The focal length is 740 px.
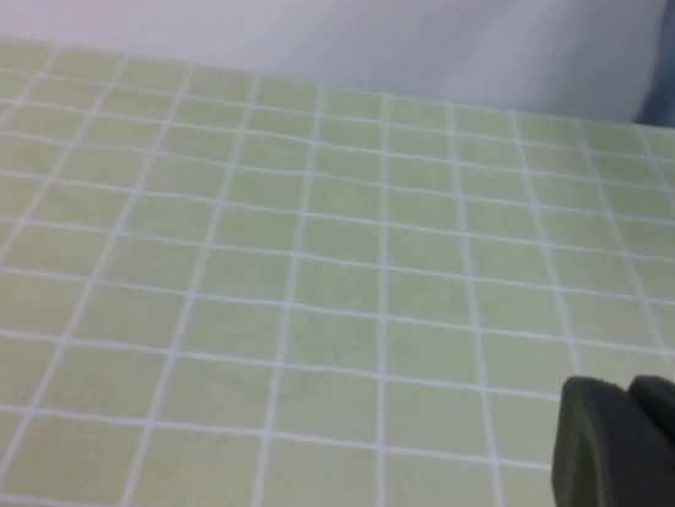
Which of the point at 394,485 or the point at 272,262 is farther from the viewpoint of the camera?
the point at 272,262

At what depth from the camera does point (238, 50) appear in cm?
68.5

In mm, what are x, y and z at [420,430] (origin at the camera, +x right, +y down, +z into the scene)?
(37, 79, 327)

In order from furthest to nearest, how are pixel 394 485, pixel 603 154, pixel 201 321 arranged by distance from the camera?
pixel 603 154
pixel 201 321
pixel 394 485

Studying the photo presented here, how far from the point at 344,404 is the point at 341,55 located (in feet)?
1.438

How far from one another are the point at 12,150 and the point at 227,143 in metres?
0.131

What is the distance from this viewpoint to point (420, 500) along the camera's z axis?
0.981 ft

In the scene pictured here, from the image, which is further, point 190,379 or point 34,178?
point 34,178

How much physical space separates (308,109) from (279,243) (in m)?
0.161

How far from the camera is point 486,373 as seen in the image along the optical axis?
1.179 feet

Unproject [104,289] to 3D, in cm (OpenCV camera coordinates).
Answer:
(-11.7, 1.8, 37.3)

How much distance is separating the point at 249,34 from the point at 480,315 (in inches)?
15.65

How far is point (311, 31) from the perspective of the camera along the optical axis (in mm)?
678

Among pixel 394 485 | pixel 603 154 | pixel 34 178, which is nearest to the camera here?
pixel 394 485

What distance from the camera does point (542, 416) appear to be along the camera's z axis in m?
0.343

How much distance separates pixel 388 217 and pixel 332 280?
2.86 inches

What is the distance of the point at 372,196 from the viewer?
468mm

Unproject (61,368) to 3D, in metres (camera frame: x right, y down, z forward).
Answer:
(-0.123, 0.052, 0.330)

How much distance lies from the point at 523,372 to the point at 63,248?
246 mm

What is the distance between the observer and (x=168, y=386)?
0.329 meters

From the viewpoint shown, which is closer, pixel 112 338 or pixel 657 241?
pixel 112 338

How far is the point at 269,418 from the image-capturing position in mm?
322

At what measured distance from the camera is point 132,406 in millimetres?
319
